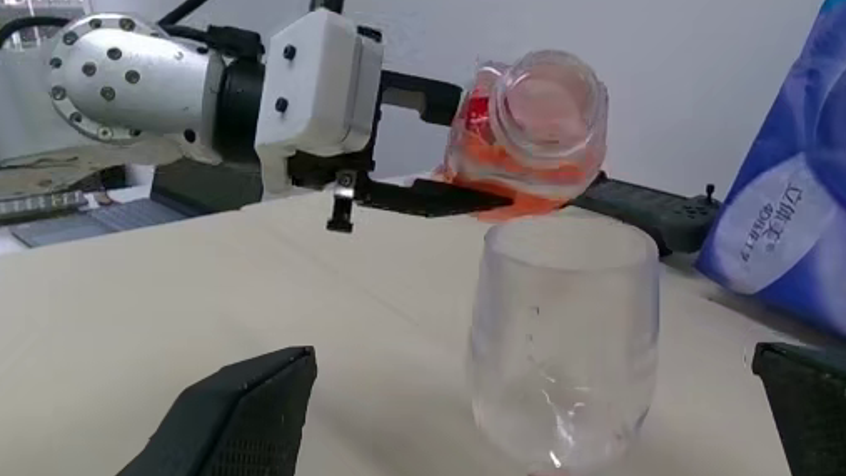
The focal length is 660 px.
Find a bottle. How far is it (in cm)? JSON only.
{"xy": [529, 129], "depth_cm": 26.2}
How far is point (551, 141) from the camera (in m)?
0.265
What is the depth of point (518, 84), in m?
0.257
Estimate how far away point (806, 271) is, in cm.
51.4
